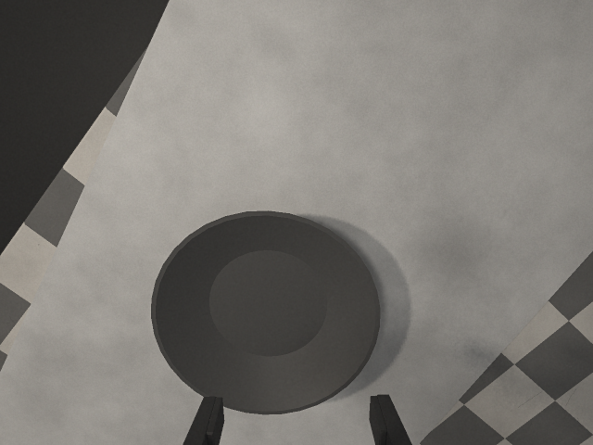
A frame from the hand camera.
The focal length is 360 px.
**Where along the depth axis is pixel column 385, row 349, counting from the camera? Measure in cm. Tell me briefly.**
Looks like 26.9 cm.

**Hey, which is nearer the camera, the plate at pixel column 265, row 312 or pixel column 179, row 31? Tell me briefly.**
Pixel column 179, row 31 is closer.

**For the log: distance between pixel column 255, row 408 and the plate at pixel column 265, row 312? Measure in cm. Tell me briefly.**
Close to 6.8 cm.

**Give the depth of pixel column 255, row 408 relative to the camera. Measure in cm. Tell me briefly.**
25.4 cm or so.

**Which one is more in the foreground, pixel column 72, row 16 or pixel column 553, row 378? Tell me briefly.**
Pixel column 553, row 378 is the nearer one.

